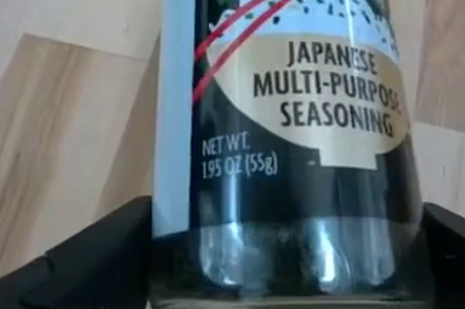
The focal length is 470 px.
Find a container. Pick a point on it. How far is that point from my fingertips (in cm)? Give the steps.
Where the fingertips would meet: at (289, 220), depth ≈ 10.9 cm
Container: at (289, 248), depth ≈ 7.6 cm
Ahead = object depth − fingertip depth = 7.6 − 10.9 = -3.3 cm
Right of the fingertips ≈ -0.3 cm
Down from the fingertips ≈ -0.1 cm
Distance = √(ahead² + right² + down²) = √((-3.3)² + (-0.3)² + (-0.1)²) = 3.3 cm
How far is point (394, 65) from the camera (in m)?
0.098
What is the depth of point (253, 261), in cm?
7.6
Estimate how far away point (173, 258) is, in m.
0.082
